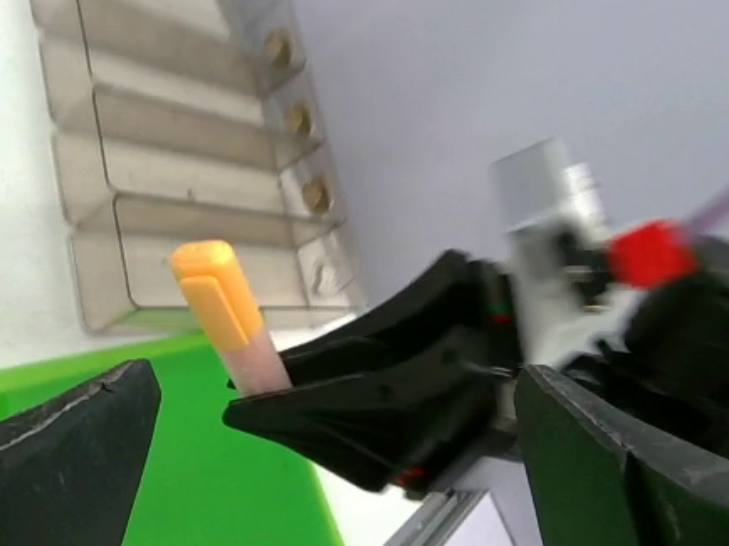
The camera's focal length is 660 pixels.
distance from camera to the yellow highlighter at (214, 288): 25.7 cm
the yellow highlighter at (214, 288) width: 2.4 cm
